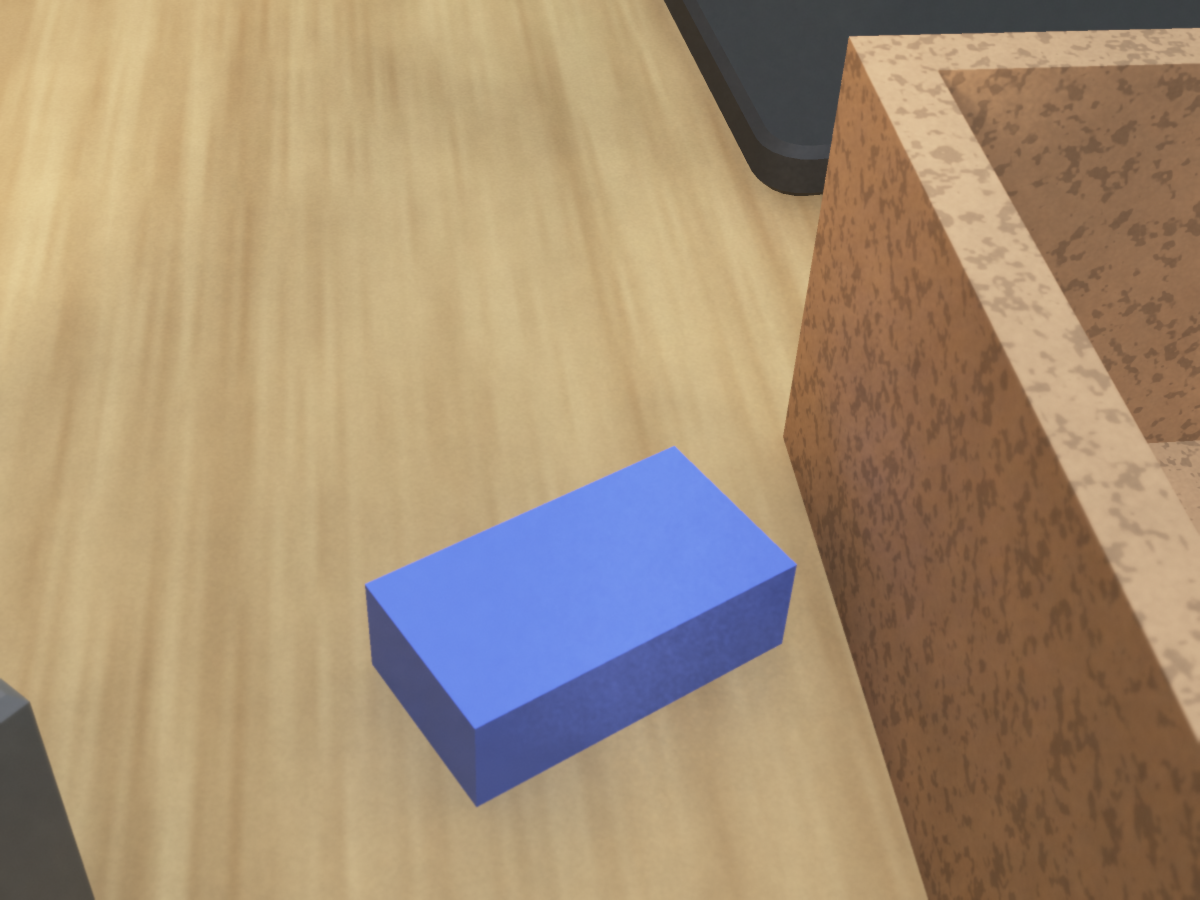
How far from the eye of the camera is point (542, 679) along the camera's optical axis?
204 mm

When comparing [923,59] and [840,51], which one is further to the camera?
[840,51]

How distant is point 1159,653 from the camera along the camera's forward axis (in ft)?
0.45

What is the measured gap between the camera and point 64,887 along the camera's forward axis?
0.585ft

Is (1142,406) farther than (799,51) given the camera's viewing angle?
No

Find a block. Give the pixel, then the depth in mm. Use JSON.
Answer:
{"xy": [576, 620], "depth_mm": 212}

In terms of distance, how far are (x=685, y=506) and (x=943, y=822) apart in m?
0.06

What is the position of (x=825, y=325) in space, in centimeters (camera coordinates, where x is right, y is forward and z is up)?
(3.4, 23.6, 1.9)

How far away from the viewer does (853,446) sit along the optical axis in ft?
0.74

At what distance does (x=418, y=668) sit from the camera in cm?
20.9

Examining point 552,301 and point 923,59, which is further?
point 552,301

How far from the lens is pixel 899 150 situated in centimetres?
19.7

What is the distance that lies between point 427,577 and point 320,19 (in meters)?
0.20

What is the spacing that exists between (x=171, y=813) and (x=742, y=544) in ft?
0.28

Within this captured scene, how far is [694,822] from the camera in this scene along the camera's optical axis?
0.688 feet

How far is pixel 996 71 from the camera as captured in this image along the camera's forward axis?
0.21 metres

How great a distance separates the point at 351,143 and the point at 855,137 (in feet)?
0.47

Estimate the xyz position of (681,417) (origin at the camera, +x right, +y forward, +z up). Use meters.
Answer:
(0.014, 0.270, 0.006)
